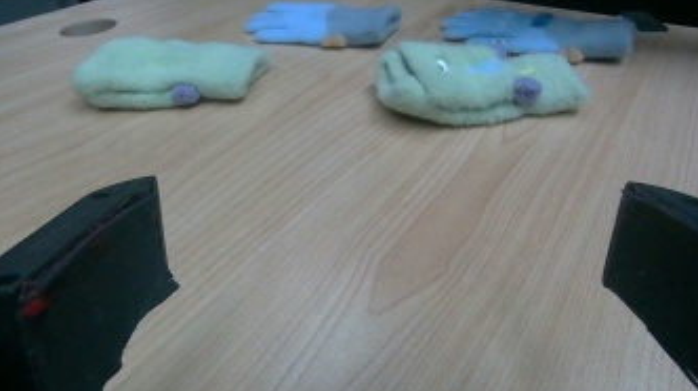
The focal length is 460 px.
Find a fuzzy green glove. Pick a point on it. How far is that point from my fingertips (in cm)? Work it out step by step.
Where the fingertips would meet: pixel (381, 211), depth ≈ 11.4 cm
Fuzzy green glove: pixel (448, 83), depth ≈ 24.3 cm
Ahead = object depth - fingertip depth = 24.3 - 11.4 = 12.9 cm
Right of the fingertips ≈ 4.7 cm
Down from the fingertips ≈ -6.0 cm
Distance = √(ahead² + right² + down²) = √(12.9² + 4.7² + (-6.0)²) = 15.0 cm
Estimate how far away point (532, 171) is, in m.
0.216
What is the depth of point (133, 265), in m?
0.078
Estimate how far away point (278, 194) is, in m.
0.209
